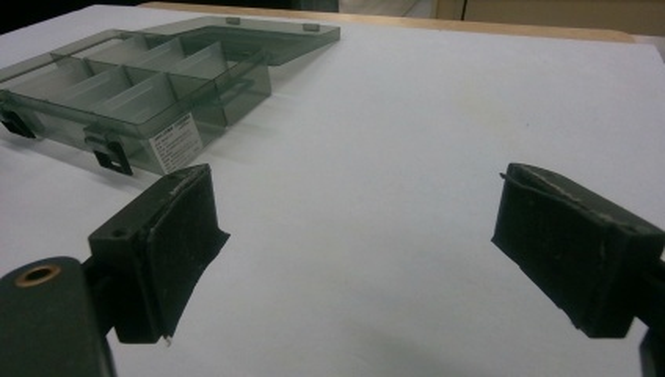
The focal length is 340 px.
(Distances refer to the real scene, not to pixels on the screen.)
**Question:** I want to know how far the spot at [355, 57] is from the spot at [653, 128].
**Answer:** ~246 millimetres.

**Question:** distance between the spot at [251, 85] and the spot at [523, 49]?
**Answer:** ~262 millimetres.

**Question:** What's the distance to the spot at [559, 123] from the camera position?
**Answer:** ~236 millimetres.

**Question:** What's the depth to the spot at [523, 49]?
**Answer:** ~329 millimetres.

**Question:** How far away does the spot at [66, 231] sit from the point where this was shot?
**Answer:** ~197 millimetres.

